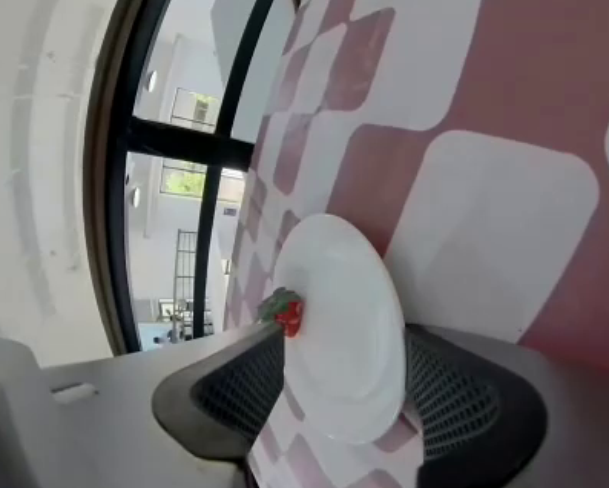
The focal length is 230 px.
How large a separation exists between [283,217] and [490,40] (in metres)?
0.21

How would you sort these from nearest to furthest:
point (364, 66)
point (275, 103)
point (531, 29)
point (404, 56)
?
1. point (531, 29)
2. point (404, 56)
3. point (364, 66)
4. point (275, 103)

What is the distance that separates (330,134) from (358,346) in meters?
0.15

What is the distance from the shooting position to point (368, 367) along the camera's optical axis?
109 millimetres

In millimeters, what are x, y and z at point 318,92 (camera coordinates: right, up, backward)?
(9, 137, -184)

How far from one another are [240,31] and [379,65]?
6.104 feet

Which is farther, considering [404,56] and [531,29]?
[404,56]

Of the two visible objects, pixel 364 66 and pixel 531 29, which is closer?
pixel 531 29

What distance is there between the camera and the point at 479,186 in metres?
0.07

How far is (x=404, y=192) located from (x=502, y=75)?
0.228ft

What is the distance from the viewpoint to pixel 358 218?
13.1 cm

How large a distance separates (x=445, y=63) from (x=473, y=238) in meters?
0.09

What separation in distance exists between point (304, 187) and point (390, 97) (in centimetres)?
10.7

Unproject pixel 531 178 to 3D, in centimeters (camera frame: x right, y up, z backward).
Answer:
(7.6, 2.0, -5.4)

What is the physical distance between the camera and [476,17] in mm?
58

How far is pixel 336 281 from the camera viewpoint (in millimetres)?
124

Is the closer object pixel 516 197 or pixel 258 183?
pixel 516 197

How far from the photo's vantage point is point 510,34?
0.157ft

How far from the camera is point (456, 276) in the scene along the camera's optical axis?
82 millimetres

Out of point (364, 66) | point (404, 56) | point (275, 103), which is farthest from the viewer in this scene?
point (275, 103)

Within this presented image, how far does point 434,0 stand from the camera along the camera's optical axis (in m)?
0.07

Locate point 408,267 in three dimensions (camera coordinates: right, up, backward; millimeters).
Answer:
(48, -12, -103)

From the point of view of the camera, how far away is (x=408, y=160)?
102 millimetres
